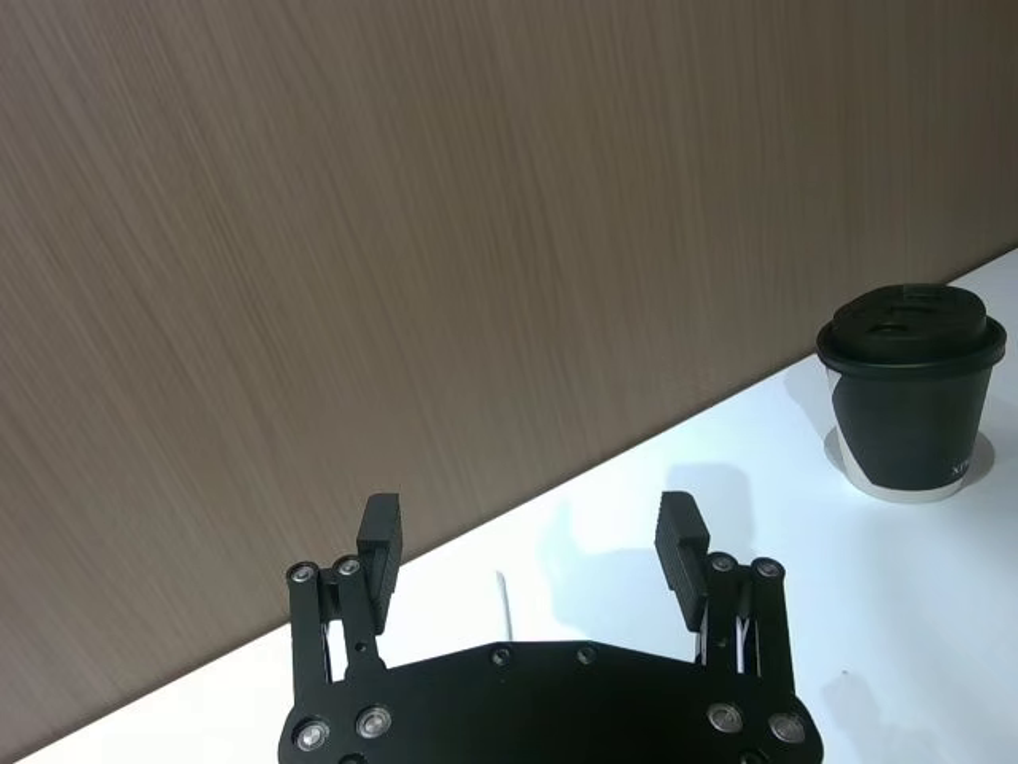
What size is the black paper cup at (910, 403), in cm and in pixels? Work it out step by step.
Actual size ~ 12.3 cm
Edge pixels: (910, 285), (910, 500)
Size in pixels = 500 - 285 = 215 px
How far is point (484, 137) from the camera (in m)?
0.37
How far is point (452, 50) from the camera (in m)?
0.35
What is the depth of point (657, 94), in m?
0.42
